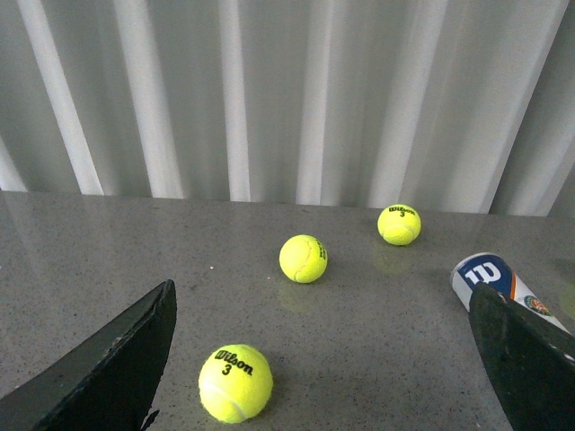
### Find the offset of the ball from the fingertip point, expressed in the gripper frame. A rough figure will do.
Left by 5 cm; down by 21 cm; forward by 12 cm

